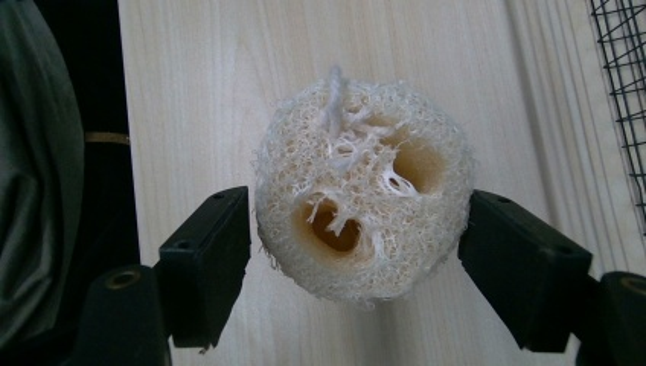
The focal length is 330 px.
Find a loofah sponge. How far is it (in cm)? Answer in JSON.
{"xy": [364, 168], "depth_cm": 7.4}
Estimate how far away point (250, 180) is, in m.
0.174
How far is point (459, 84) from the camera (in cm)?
16.7
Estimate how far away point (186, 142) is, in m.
0.180
